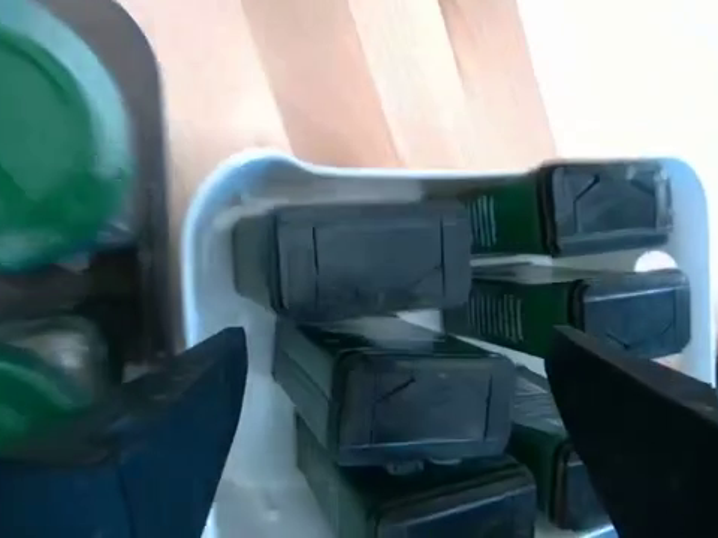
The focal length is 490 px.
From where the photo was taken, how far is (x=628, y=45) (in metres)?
0.278

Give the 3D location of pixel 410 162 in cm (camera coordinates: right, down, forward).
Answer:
(2.4, -4.9, 22.6)

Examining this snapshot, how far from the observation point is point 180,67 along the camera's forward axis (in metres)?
0.187

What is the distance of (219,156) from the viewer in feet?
0.636

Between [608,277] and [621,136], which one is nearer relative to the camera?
[608,277]

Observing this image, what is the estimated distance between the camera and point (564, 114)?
261 millimetres

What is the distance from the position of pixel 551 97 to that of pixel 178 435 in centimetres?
25.3

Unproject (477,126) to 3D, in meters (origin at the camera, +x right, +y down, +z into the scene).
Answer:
(0.058, -0.070, 0.240)

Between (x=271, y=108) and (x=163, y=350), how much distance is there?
106mm

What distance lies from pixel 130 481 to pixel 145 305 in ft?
0.445

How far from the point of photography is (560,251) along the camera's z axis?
150 millimetres

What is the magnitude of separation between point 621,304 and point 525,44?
0.517ft

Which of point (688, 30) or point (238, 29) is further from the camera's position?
point (688, 30)

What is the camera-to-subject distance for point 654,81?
11.31 inches

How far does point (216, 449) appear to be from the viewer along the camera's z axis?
0.288 feet

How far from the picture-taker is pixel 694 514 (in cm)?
7.2

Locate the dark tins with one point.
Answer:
(397,396)

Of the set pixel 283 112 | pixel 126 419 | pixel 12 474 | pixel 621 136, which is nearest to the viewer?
pixel 12 474
